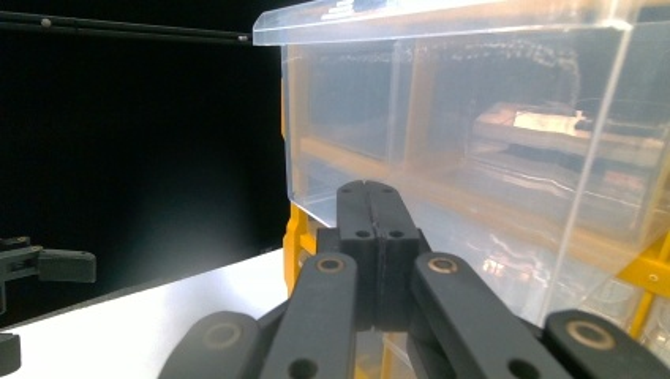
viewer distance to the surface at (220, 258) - 1.36 metres.
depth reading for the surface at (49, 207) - 0.96 metres.
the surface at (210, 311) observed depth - 0.40 metres.
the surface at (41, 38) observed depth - 0.86 metres.
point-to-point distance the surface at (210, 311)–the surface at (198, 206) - 0.91 metres.
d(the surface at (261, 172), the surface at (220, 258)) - 0.38 metres.
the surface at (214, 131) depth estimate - 1.20 metres.
